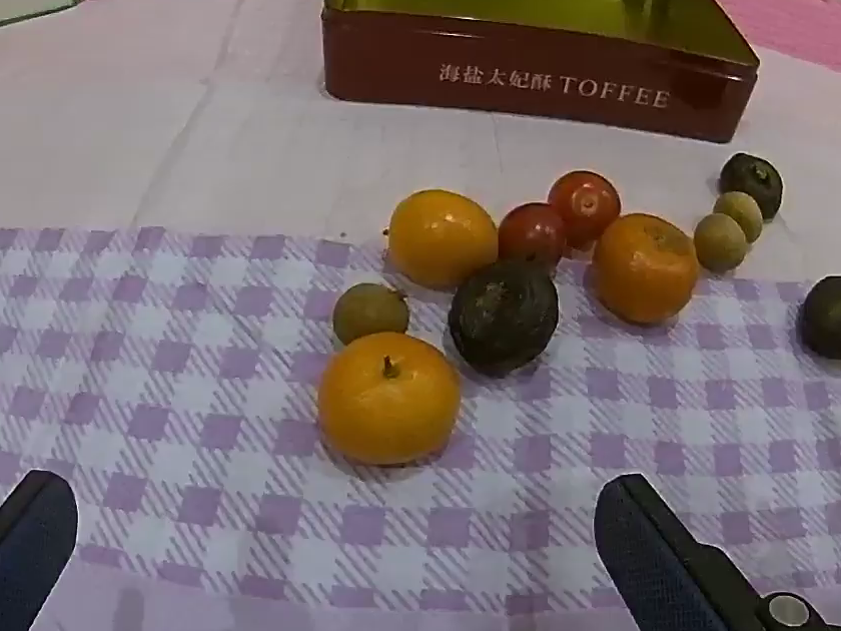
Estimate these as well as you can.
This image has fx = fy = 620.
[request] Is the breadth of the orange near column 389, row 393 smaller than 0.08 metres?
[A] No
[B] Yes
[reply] [B]
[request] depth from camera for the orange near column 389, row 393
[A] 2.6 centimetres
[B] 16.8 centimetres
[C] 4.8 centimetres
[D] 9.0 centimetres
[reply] [B]
